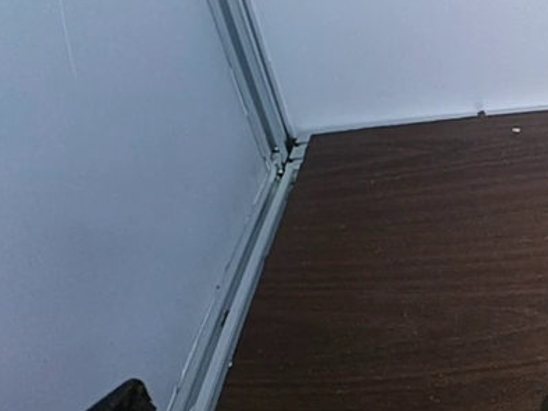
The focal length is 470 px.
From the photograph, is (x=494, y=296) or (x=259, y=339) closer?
(x=494, y=296)

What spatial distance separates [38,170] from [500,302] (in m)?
0.271

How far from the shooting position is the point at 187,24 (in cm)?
37.9

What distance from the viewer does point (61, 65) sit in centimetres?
24.8

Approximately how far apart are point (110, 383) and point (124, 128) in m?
0.161

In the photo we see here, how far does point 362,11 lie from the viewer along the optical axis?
420 millimetres

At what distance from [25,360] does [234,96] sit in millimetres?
322

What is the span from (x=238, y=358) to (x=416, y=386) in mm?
112

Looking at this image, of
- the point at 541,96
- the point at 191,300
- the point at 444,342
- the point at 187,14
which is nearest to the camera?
the point at 444,342

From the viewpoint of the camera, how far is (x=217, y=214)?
0.400 metres

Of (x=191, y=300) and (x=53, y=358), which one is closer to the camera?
(x=53, y=358)

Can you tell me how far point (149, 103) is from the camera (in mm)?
327

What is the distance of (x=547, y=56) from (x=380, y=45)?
170 mm

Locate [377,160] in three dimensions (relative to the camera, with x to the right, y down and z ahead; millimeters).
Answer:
(92, -40, 408)

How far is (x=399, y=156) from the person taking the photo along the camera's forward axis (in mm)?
405

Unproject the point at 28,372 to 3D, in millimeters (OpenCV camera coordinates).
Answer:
(-124, 84, 204)

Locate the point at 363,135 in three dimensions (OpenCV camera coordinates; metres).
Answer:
(0.088, -0.069, 0.451)

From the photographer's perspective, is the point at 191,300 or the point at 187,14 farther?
the point at 187,14

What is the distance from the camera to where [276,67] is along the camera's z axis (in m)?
0.484

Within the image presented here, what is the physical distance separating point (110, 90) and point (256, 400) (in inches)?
8.30

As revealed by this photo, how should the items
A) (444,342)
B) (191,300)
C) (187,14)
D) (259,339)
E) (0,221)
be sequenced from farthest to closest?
(187,14)
(191,300)
(259,339)
(444,342)
(0,221)

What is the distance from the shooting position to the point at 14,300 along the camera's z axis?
20.5cm

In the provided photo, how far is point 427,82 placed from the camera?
444 mm
